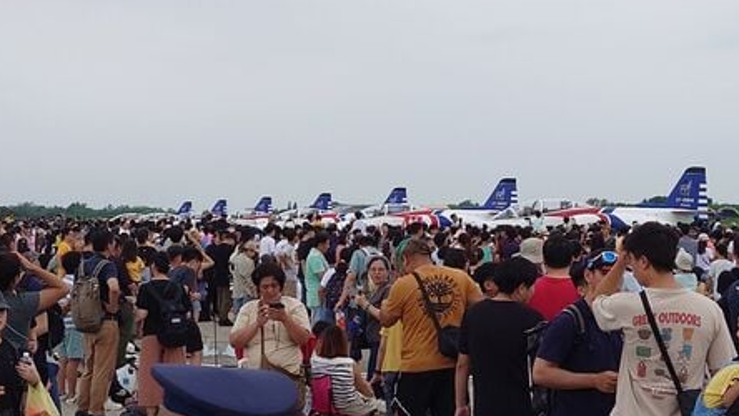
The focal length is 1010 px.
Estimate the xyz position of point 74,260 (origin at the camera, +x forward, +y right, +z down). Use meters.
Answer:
(11.73, -3.49, 0.62)

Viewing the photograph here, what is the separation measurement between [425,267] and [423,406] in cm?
101

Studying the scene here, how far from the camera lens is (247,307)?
765 centimetres

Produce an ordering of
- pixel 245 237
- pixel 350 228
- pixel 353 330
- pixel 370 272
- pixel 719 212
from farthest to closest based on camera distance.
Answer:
pixel 719 212 > pixel 350 228 > pixel 245 237 > pixel 353 330 > pixel 370 272

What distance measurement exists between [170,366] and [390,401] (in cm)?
655

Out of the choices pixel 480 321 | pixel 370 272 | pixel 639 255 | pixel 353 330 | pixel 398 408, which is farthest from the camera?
pixel 353 330

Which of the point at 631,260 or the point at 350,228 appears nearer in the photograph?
the point at 631,260

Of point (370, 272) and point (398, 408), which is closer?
point (398, 408)

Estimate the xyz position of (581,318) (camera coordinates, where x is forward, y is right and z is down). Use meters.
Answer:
(5.43, 1.12, 0.59)

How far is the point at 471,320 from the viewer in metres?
6.16

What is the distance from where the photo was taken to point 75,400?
10931 mm

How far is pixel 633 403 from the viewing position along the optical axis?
4.96 m

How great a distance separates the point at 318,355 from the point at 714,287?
20.5 ft

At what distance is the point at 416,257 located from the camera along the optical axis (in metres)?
7.51

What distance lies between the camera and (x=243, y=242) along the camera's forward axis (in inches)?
614

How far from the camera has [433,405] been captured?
7.18 meters

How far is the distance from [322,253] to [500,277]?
907cm

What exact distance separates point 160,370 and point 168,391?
62 mm

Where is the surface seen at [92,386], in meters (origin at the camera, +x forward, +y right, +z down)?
(9.92, -2.77, 1.79)

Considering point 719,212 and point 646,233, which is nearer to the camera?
point 646,233

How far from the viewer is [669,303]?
4922 millimetres

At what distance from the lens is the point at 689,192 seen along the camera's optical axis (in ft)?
159

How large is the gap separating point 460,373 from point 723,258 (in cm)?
947
